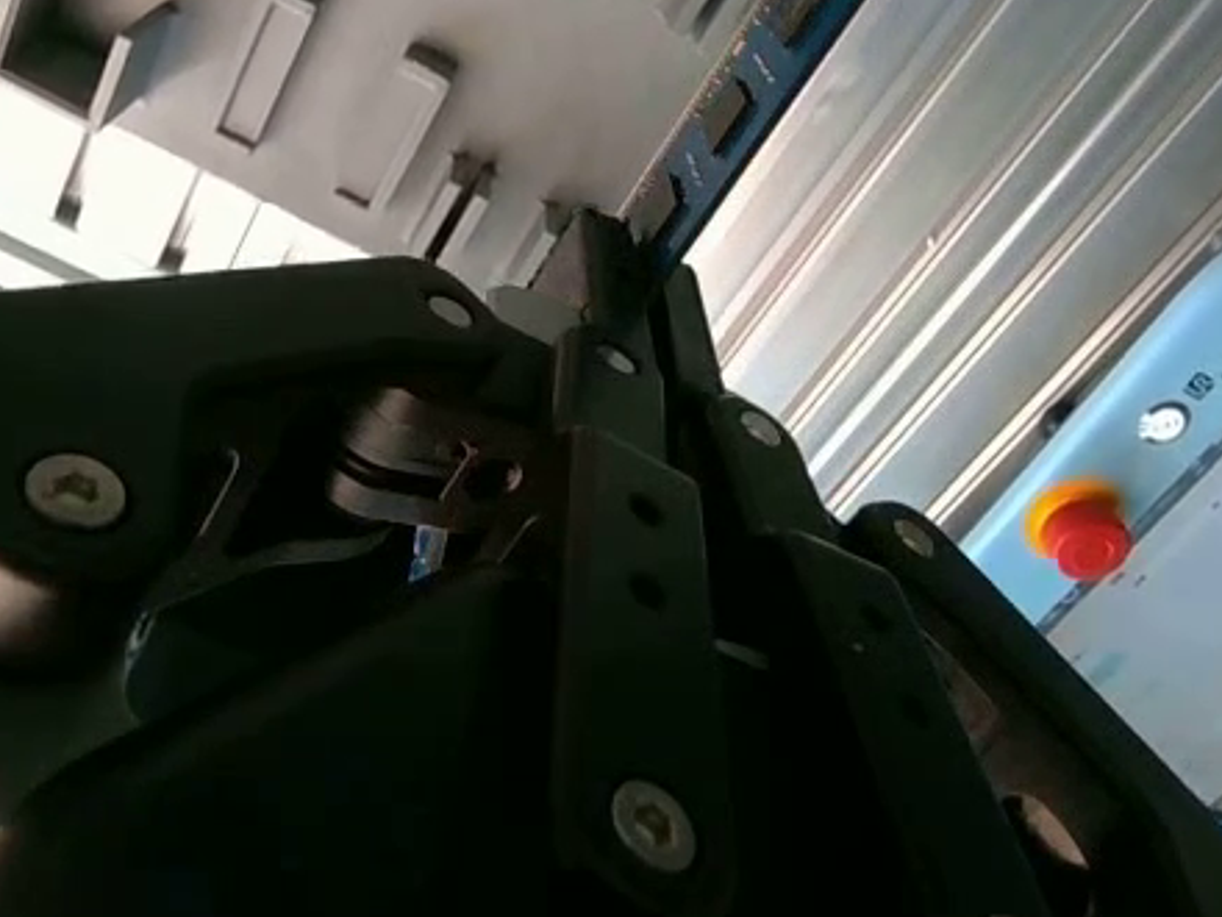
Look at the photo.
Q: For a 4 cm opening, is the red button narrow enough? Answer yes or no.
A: Yes
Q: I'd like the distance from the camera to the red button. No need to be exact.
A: Roughly 40 cm
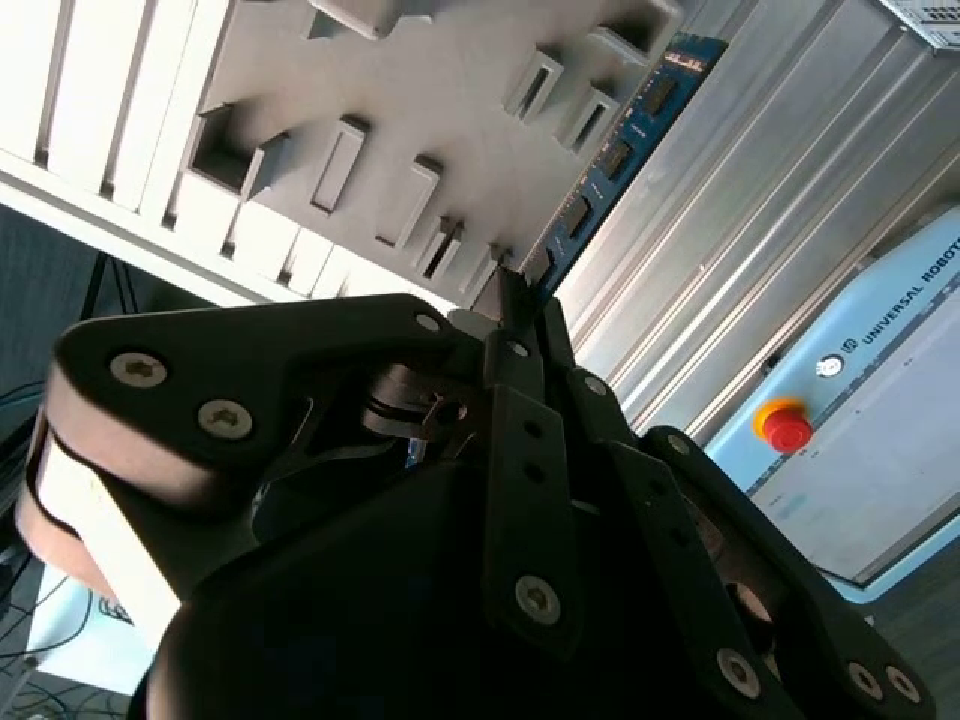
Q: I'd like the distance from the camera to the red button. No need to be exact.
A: Roughly 39 cm
